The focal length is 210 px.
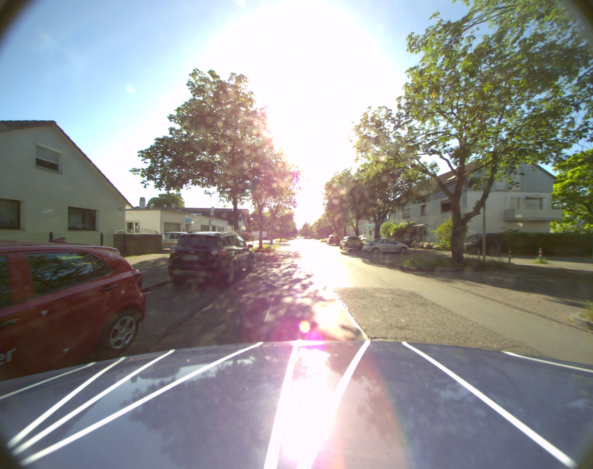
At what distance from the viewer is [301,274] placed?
28.9ft

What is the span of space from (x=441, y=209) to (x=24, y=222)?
32420mm

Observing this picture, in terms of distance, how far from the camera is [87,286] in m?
2.53

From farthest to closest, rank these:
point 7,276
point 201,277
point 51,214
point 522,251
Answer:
point 522,251, point 51,214, point 201,277, point 7,276

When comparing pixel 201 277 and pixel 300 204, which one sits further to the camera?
pixel 300 204

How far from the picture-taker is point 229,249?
6.54 m

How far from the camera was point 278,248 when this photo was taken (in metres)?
24.5

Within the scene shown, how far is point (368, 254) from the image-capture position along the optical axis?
18.6m

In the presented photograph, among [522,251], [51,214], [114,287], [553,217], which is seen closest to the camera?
[114,287]

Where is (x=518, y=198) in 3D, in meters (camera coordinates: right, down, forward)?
(21.92, -3.80, 20.69)

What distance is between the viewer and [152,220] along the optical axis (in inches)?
710

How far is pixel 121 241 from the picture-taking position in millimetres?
11201

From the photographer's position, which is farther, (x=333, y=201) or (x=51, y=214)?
(x=333, y=201)

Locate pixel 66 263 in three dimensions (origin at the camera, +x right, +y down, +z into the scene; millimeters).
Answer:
(-2543, 288, 2287)

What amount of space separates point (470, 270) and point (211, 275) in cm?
1122

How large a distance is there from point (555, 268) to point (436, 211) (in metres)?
15.4

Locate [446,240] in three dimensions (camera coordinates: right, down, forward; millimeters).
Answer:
(14809, 391, 20655)

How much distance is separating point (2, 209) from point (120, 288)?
11.8m

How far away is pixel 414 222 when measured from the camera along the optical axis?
2884 cm

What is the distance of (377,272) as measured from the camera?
9.61 metres

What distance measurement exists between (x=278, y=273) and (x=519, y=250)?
804 inches

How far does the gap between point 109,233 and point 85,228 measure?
1.08m

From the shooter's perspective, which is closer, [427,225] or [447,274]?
[447,274]
